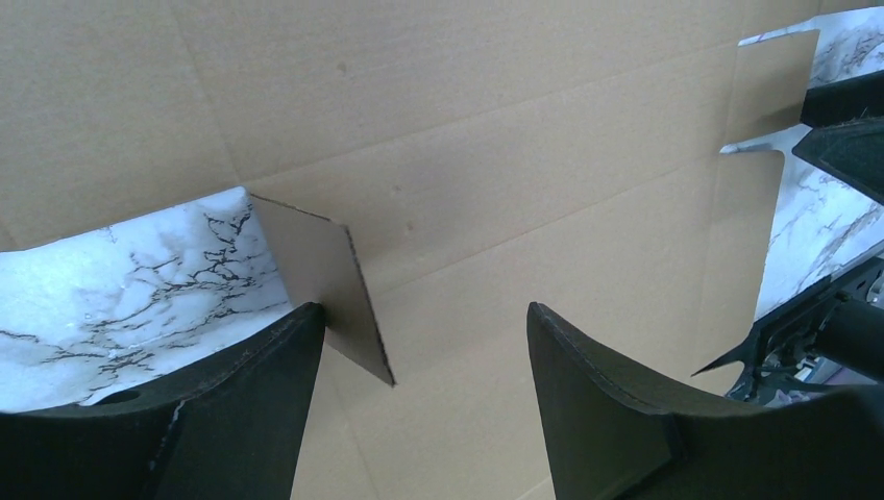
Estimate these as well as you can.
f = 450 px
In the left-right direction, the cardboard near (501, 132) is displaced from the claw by 0.031 m right.
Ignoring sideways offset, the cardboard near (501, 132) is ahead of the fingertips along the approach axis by 0.077 m.
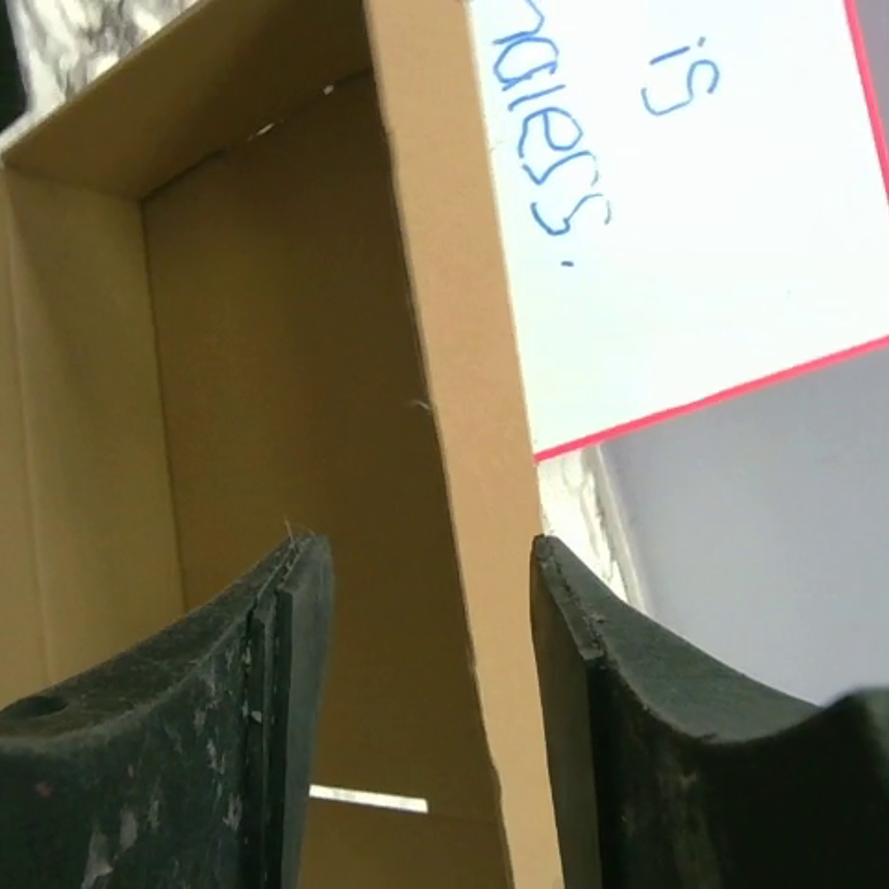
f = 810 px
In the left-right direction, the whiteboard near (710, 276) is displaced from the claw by 0.158 m right.
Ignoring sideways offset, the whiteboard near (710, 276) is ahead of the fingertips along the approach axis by 0.308 m.
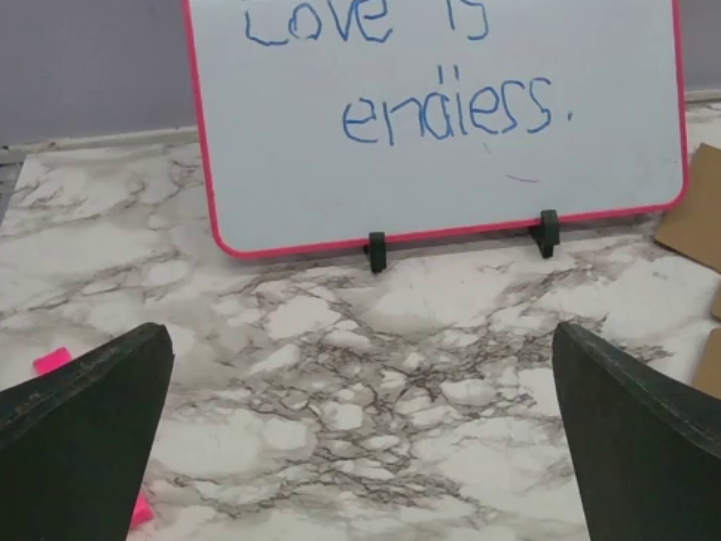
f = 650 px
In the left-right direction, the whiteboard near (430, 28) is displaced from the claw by 0.043 m right.
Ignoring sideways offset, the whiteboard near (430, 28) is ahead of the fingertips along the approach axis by 0.405 m.
